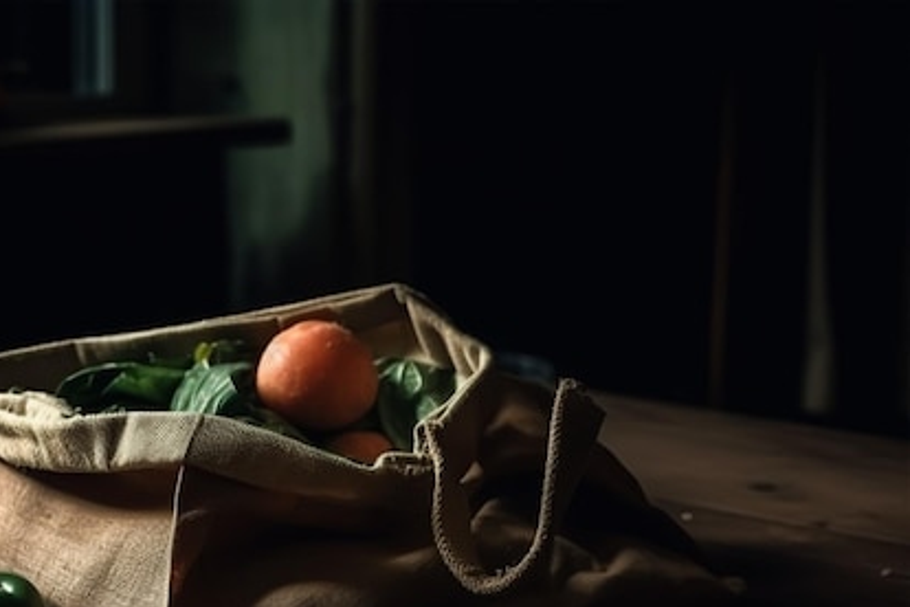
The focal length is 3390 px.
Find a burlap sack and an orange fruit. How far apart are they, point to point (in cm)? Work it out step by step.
Burlap sack: at (302, 522), depth ≈ 183.5 cm
Orange fruit: at (317, 374), depth ≈ 193.1 cm
Difference in the image plane ≈ 8.3 cm
Depth difference = 193.1 − 183.5 = 9.6 cm
Straight-line distance = √(difference in the image plane² + depth difference²) = √(8.3² + 9.6²) = 12.7 cm
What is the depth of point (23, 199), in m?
3.679
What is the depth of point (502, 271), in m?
4.049
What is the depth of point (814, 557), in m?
2.111
